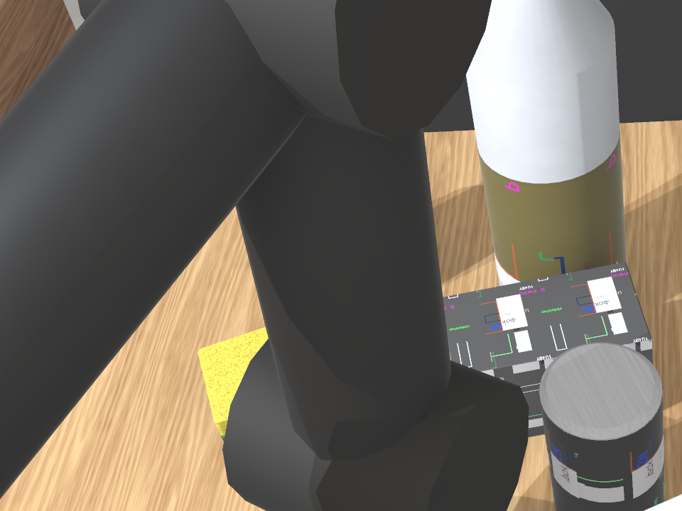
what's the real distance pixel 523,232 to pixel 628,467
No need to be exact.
about 173 mm

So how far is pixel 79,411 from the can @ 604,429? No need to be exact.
about 410 mm

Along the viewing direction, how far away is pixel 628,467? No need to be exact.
about 670 mm

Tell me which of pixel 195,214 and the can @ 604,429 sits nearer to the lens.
pixel 195,214

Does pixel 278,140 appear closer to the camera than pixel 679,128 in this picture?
yes

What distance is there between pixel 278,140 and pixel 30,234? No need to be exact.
about 88 mm

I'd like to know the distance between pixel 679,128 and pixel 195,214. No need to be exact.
about 664 mm

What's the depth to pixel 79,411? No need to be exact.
about 893 mm

